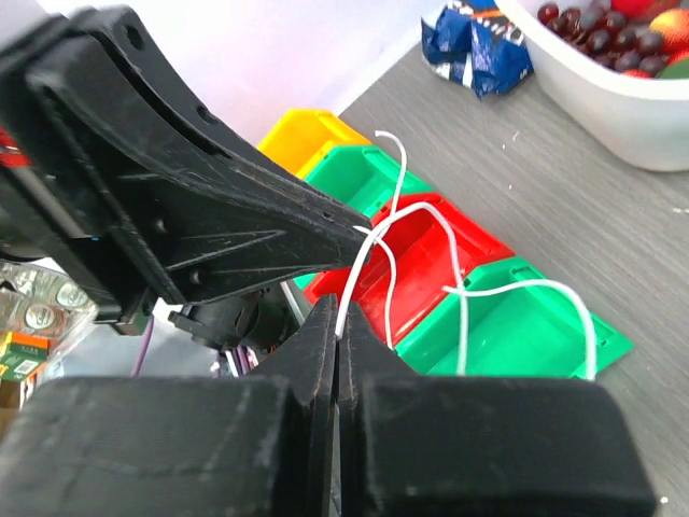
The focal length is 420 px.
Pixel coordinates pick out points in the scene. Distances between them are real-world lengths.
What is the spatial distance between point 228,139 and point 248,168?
1.3cm

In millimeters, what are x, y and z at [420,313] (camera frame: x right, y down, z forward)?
(66, 49, 373)

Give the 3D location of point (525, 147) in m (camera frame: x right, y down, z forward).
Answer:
(0.201, -0.124, 0.470)

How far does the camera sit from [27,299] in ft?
2.380

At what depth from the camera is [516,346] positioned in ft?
1.297

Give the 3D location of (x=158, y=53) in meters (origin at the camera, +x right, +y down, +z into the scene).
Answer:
(-0.065, -0.071, 0.144)

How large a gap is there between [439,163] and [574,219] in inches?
6.74

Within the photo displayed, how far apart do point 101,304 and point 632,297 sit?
1.316 feet

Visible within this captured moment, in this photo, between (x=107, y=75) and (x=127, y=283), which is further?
(x=127, y=283)

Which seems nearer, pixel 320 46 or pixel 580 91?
pixel 580 91

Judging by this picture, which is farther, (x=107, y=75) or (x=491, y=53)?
(x=491, y=53)

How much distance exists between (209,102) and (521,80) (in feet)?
1.404

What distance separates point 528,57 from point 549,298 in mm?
286

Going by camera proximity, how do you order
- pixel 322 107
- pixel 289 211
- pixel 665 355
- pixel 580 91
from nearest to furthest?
1. pixel 289 211
2. pixel 665 355
3. pixel 580 91
4. pixel 322 107

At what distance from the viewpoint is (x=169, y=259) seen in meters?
0.159

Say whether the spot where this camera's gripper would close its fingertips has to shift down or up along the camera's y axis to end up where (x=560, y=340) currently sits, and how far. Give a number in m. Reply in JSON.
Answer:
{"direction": "down", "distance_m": 0.057}

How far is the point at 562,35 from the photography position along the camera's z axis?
42.0 cm

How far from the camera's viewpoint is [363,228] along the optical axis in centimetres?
17.6

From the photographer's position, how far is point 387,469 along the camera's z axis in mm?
31

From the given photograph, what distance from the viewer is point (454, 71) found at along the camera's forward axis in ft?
1.750

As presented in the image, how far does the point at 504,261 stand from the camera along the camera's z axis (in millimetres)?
383

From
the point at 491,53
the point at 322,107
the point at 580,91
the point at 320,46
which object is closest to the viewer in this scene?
the point at 580,91

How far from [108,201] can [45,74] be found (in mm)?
40

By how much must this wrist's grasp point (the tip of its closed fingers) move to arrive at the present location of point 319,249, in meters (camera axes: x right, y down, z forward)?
(-0.008, -0.021, 0.019)

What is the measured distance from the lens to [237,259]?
17.3cm

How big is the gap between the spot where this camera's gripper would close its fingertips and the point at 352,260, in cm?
3.1

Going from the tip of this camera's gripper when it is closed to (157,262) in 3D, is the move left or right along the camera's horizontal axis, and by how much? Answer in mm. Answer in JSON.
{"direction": "left", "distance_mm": 66}
